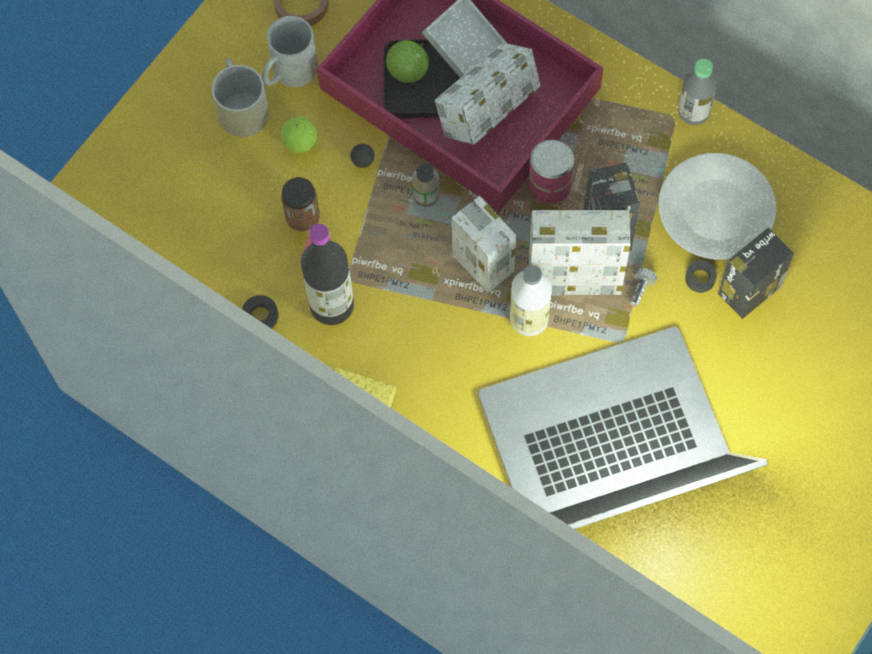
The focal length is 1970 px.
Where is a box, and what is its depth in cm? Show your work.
Pixel: (581, 249)
Edges: (530, 252), (628, 252)
Span in the image = 628 - 530 = 98 px
Actual span: about 15.8 cm
Distance = focal length * actual span / span in the image = 1970 * 15.8 / 98 = 317.6 cm
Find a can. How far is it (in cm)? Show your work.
Pixel: (551, 171)
Edges: (529, 170), (573, 173)
Span in the image = sqrt((573 - 529)^2 + (173 - 170)^2) = 44 px
Actual span: about 7.3 cm
Distance = focal length * actual span / span in the image = 1970 * 7.3 / 44 = 326.8 cm
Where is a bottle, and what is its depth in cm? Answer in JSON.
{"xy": [426, 186], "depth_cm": 334.9}
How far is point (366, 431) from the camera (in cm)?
275.9
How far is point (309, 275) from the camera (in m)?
3.165
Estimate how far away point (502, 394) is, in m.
3.276
